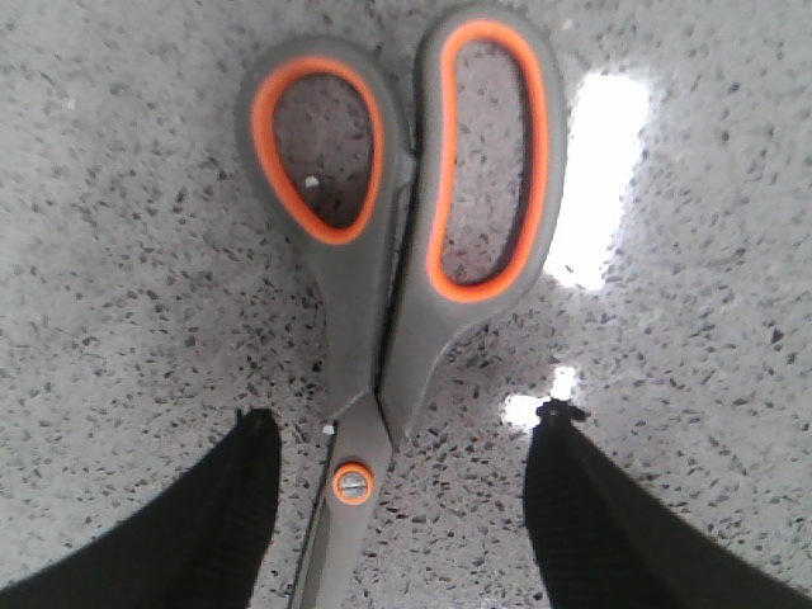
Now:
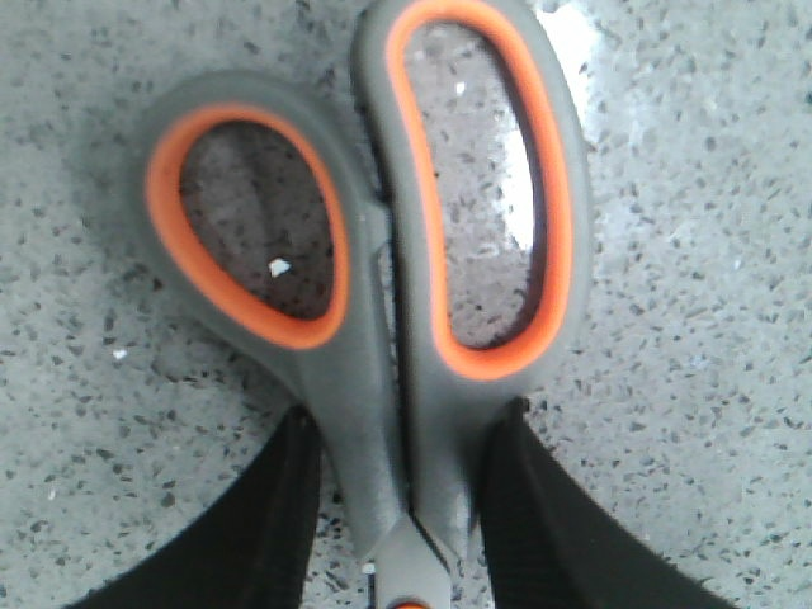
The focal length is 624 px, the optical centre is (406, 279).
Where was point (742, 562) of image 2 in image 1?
hidden
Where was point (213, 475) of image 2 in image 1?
[228, 329]
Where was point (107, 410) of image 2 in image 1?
[162, 262]
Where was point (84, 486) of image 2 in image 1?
[131, 317]
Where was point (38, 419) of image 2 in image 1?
[111, 257]
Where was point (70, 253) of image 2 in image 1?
[165, 139]
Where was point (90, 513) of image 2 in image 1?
[130, 338]
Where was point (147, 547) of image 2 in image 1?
[165, 375]
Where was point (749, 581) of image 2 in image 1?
hidden
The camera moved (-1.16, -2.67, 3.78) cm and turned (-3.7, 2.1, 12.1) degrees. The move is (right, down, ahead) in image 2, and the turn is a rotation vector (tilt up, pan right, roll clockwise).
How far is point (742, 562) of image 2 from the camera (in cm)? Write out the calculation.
Same point in image 1: hidden, so can't triangulate
Estimated depth: about 13.3 cm
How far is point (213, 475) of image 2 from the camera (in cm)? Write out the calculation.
Same point in image 1: (228, 329)
Lens distortion: small
With the camera's turn undone = (228, 329) rotated by (3.7, -2.1, -12.1) degrees = (214, 328)
Disparity in y = 328 - 475 = -147 px
Pixels from centre = 328 - 279 = 49 px
Depth = (focal length * move down - pixels from centre * move ahead) / disparity = (624 * (-2.67) - 49 * 3.78) / (-147) = (-1666.08 - 185.22) / (-147) = -1851.3 / (-147) = 12.6 cm
